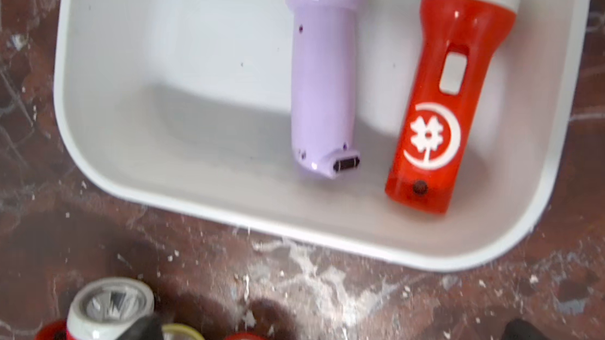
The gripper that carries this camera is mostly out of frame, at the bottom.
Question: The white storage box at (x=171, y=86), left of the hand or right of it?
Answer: left

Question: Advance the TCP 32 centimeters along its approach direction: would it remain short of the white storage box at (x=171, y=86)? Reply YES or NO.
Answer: NO

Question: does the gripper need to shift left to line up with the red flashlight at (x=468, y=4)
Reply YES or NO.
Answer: NO

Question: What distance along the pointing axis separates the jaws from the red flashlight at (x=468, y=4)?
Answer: about 118 millimeters

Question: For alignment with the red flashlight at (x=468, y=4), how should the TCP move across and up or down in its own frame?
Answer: right 66 millimeters and up 57 millimeters

